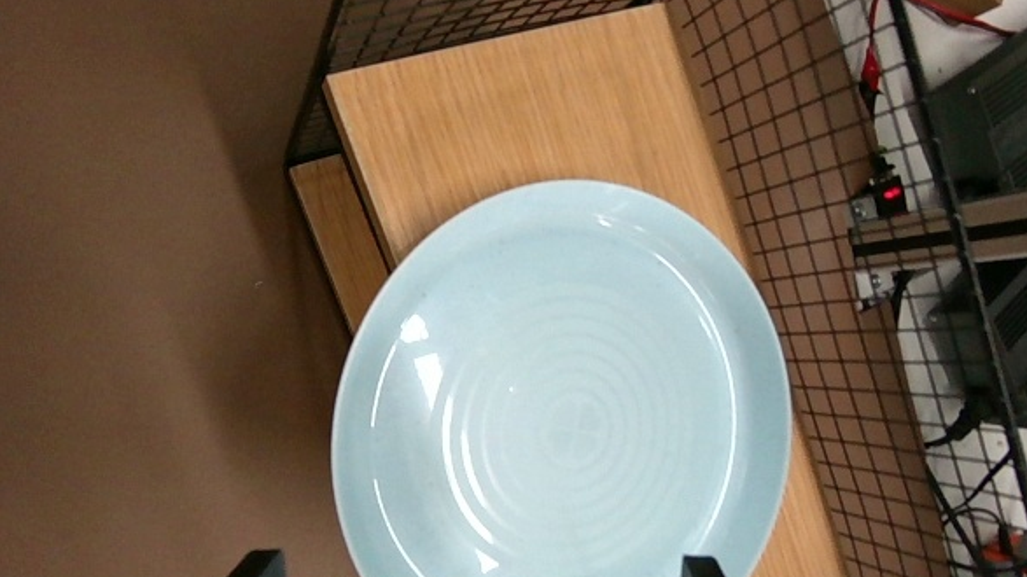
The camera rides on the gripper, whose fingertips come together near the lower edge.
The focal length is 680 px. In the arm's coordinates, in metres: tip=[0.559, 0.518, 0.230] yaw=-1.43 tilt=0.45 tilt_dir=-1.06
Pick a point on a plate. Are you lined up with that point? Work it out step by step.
Plate: pixel (562, 420)
Spot straight below the gripper: (414, 513)
Gap right in the image ~ 0.056 m
Gap up in the image ~ 0.028 m
Image right, in the arm's axes = (cos(yaw), sin(yaw)) = (cos(-1.43), sin(-1.43)) = (0.140, -0.990)
Image up, in the arm's axes = (-sin(yaw), cos(yaw)) = (0.990, 0.140)
Move = gap right * image right + gap up * image up = 0.056 * (0.140, -0.990) + 0.028 * (0.990, 0.140) = (0.036, -0.052) m
Goal = tip + move = (0.559, 0.518) + (0.036, -0.052) = (0.595, 0.466) m
Distance to move = sqrt(0.036**2 + (-0.052)**2) = 0.063 m
Lined up (within 0.02 m)? 0.063 >= 0.02, so no
